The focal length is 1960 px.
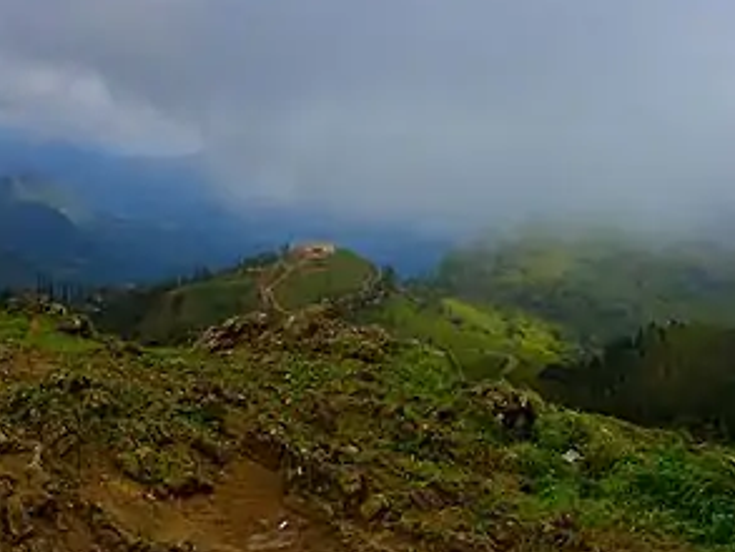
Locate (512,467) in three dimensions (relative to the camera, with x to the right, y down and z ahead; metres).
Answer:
(1.70, 2.46, 25.93)

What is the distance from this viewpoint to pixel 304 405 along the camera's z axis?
29194 millimetres

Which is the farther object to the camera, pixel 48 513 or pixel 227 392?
pixel 227 392

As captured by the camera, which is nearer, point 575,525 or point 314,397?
point 575,525

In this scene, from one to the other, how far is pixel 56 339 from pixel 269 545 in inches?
944

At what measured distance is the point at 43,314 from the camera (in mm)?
58003

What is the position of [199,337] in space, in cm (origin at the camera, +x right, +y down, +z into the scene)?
(-418, 152, 4769)

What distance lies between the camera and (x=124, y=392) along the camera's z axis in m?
28.0

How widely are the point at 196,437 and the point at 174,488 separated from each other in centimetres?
262

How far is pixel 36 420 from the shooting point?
2477 cm

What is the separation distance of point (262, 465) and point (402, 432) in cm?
350

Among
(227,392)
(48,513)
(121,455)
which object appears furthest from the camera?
(227,392)

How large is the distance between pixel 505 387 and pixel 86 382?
22.8ft

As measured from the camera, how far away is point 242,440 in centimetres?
2564

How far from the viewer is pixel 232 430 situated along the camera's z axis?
26289 millimetres

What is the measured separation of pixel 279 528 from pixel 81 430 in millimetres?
4152

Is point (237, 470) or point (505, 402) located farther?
point (505, 402)

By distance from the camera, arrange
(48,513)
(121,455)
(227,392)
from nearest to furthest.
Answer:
(48,513), (121,455), (227,392)

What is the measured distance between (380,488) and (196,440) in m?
3.03

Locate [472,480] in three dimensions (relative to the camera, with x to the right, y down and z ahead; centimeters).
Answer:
(114, 249, 2451)

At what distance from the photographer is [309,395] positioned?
30.5 meters

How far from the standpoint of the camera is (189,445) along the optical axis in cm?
2489

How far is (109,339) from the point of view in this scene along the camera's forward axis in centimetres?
4730
